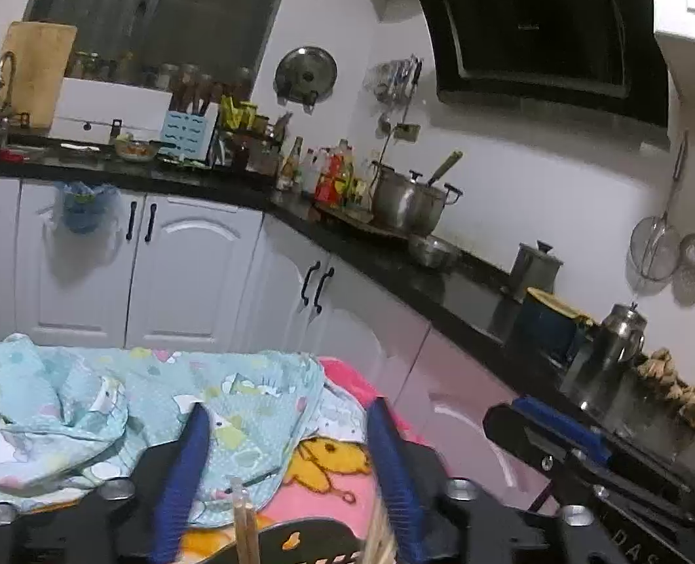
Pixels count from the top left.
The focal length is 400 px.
Camera-to-surface at (425, 146) range? Round it. Say it as you would aloud. Answer: One hundred fifty-seven centimetres
Camera-to-surface at (385, 2) range? Round it. Say it as you would aloud. Answer: One hundred eighty centimetres
Camera-to-surface at (469, 108) range? Round it. Say it as you would aloud. Answer: One hundred thirty-nine centimetres
